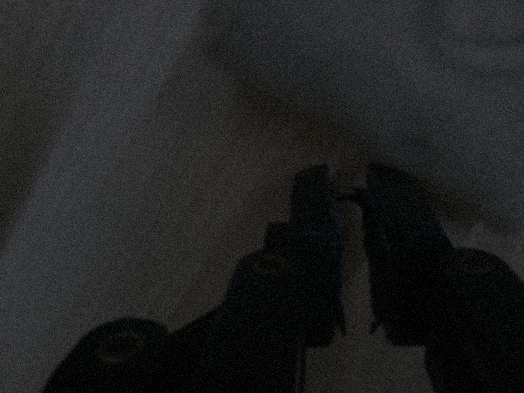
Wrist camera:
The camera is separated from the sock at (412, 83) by 0.089 m.
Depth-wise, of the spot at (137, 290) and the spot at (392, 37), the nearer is the spot at (392, 37).
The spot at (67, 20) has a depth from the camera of 0.115 m.
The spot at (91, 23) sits 0.114 m from the camera.
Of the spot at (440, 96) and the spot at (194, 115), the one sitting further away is the spot at (194, 115).
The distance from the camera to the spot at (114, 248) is 0.111 m.
